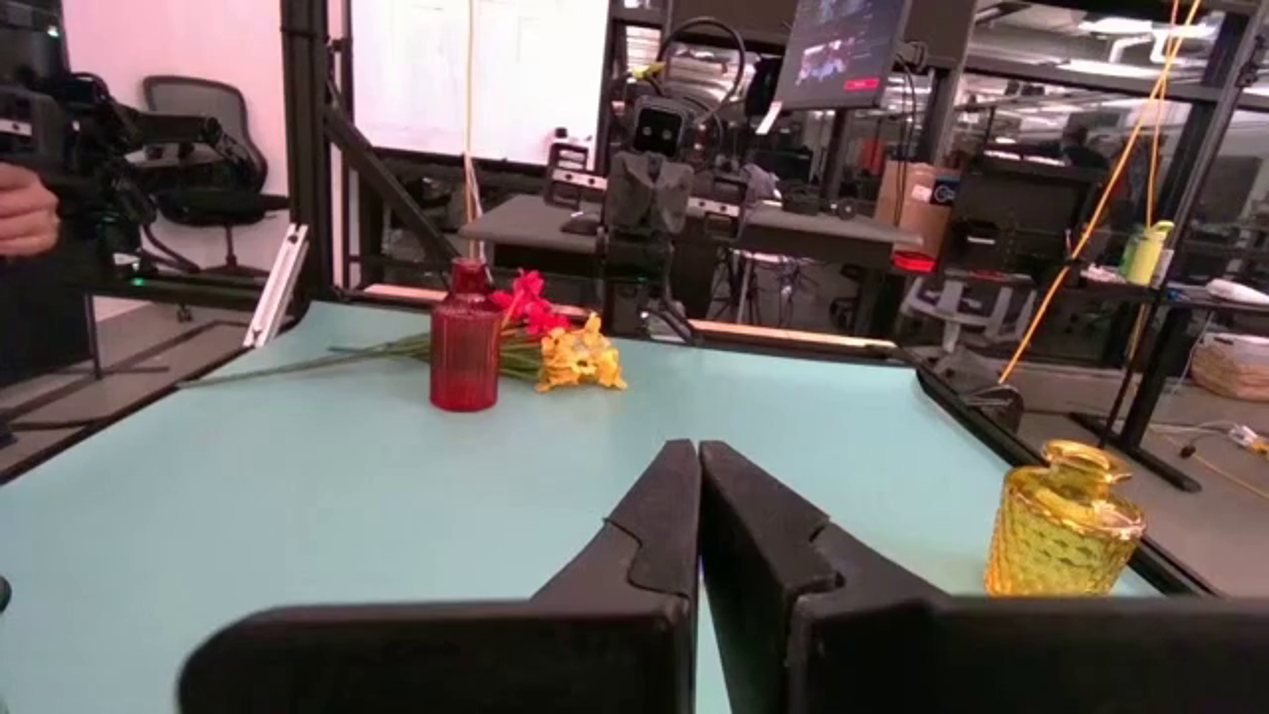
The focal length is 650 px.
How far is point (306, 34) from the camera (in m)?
0.660
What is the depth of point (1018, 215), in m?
2.373
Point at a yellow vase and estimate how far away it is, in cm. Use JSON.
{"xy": [1067, 526], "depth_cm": 35.1}
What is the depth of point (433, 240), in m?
0.738
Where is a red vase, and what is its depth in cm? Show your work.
Pixel: (464, 316)
Endpoints: (462, 411), (469, 259)
Size in the image = sqrt((469 - 462)**2 + (411 - 259)**2) = 152 px
True size ~ 12.9 cm
Depth = focal length * true size / size in the image = 650 * 12.9 / 152 = 55.2 cm
